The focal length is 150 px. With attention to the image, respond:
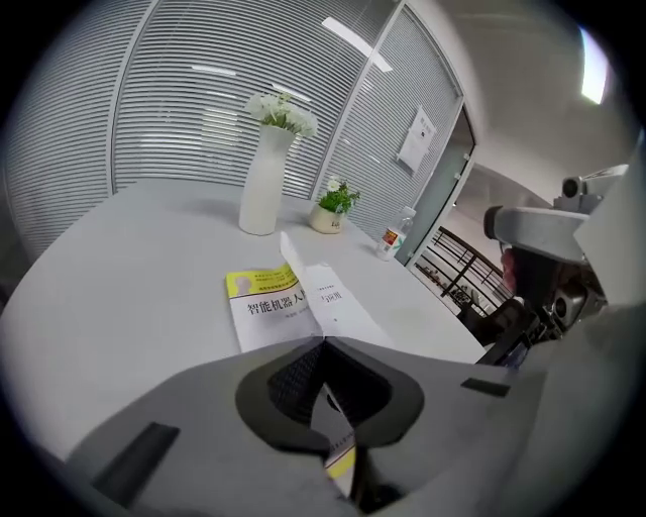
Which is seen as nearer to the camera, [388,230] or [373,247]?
[388,230]

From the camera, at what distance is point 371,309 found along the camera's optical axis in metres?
0.277

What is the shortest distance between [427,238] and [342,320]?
2545 millimetres

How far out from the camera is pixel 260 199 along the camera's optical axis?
12.29 inches

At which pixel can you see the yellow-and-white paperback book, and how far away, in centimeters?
(267, 309), 18.6 centimeters

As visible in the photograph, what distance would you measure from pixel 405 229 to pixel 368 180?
75.7cm

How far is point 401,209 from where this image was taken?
1.417m

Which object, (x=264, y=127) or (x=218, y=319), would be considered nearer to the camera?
(x=218, y=319)

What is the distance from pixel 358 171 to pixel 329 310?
102.4 centimetres

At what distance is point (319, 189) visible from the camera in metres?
0.902

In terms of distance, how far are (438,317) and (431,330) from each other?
83 mm

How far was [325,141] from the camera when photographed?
73.7cm

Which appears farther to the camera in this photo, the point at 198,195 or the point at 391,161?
the point at 391,161

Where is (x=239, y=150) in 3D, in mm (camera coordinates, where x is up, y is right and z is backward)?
(511, -407, -577)

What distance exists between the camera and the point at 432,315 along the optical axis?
1.086 ft

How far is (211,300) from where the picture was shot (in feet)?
0.566

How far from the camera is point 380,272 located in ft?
1.406

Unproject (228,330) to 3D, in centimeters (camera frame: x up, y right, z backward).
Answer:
(-8.5, -11.3, -14.9)
